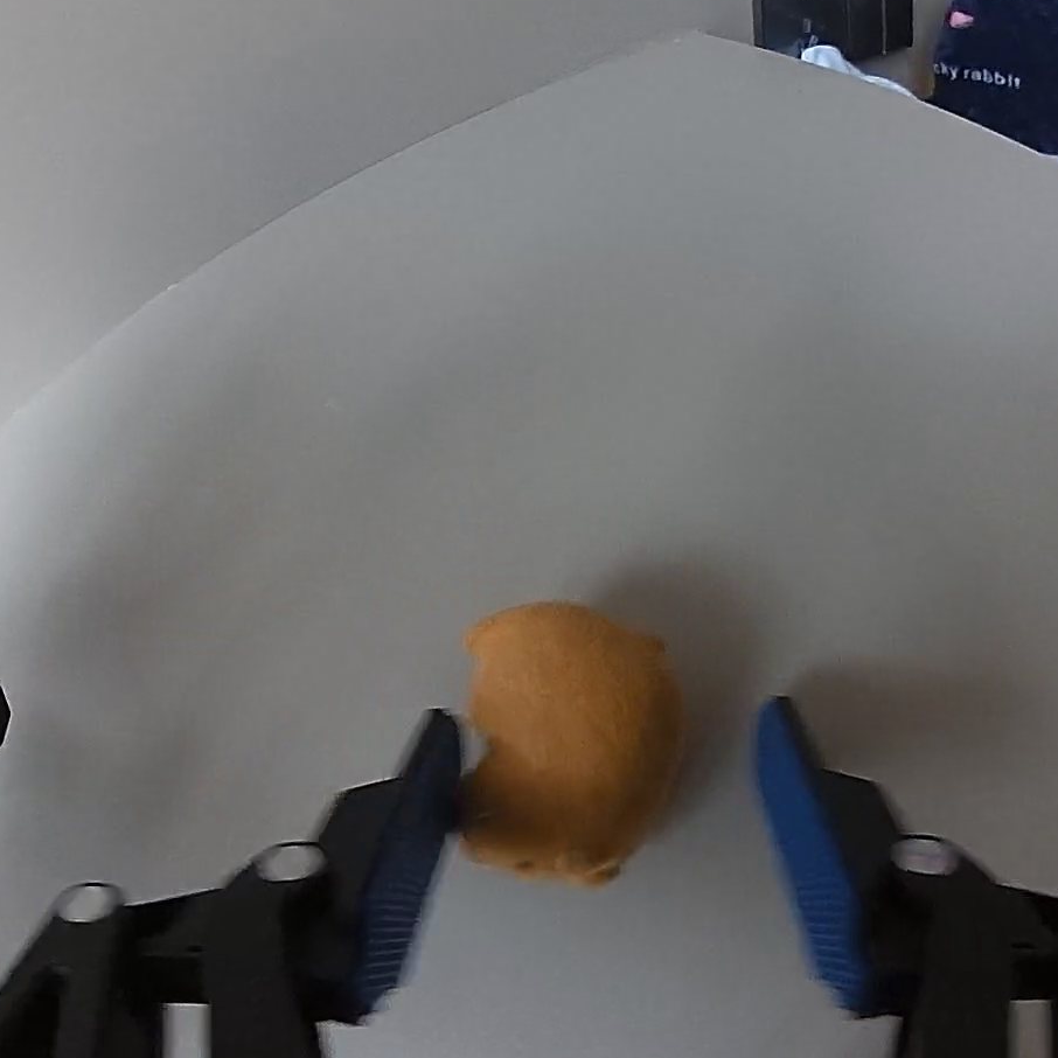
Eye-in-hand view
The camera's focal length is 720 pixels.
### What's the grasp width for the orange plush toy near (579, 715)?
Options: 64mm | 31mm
31mm

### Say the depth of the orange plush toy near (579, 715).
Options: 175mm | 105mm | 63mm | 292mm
105mm

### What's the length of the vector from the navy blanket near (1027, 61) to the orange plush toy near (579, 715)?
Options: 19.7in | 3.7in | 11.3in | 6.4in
19.7in

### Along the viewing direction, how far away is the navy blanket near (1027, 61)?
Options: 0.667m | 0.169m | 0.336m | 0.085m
0.336m

